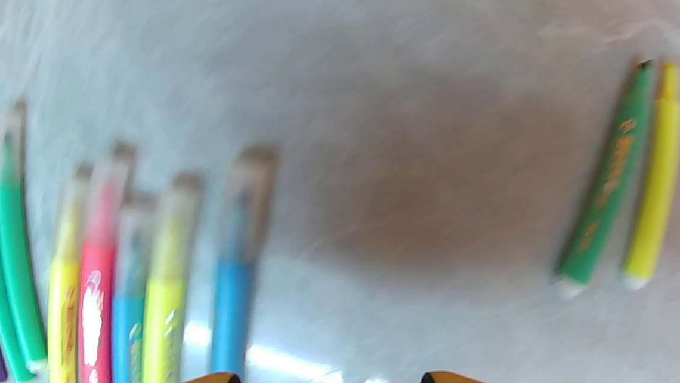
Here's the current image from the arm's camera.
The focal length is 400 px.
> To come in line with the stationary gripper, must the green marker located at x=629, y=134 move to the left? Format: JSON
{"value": true}
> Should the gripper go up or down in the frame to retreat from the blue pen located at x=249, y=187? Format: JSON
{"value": "down"}
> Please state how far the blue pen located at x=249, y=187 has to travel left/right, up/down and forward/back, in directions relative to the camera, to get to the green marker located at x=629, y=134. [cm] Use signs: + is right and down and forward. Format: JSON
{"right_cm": 17.0, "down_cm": -2.4, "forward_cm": -1.4}
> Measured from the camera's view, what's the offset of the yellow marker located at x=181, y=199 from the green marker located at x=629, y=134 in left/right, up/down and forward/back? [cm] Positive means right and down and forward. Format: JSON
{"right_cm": -19.9, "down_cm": 2.9, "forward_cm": 1.4}
